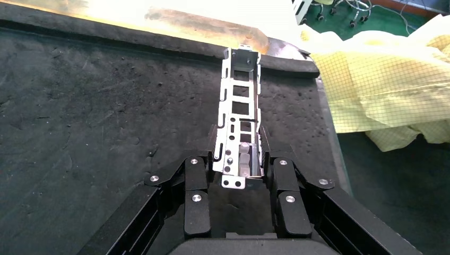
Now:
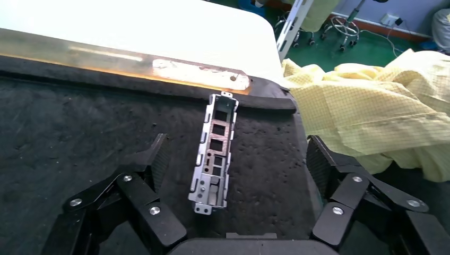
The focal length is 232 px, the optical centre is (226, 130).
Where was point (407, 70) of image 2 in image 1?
[441, 35]
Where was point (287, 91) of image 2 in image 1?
[307, 55]
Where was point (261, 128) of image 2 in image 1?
[280, 92]
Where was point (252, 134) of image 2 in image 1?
[271, 98]
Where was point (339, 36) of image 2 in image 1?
[350, 12]
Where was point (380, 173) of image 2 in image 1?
[401, 148]
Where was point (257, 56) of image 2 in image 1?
[272, 15]
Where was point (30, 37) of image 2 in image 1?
out of view
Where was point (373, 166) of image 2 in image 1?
[397, 139]
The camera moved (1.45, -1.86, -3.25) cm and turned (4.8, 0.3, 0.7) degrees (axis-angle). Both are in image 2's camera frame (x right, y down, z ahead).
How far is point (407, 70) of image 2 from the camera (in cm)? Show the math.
Same point in image 1: (441, 35)
Lens distortion: small
Without the rotation = (441, 35) rotated by (-4.8, -0.3, -0.7) degrees = (431, 55)
Disparity in x = 431 - 407 = 24 px
Pixels from centre = 431 - 226 = 205 px
Depth = (focal length * move right - pixels from centre * move ahead) / disparity = (232 * 1.45 - 205 * (-3.25)) / 24 = (336.4 - (-666.25)) / 24 = 1002.65 / 24 = 41.8 cm
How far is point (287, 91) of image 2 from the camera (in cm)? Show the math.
Same point in image 1: (307, 55)
Lens distortion: small
Without the rotation = (307, 55) rotated by (-4.8, -0.3, -0.7) degrees = (303, 75)
Disparity in x = 303 - 287 = 16 px
Pixels from centre = 303 - 226 = 77 px
Depth = (focal length * move right - pixels from centre * move ahead) / disparity = (232 * 1.45 - 77 * (-3.25)) / 16 = (336.4 - (-250.25)) / 16 = 586.65 / 16 = 36.7 cm
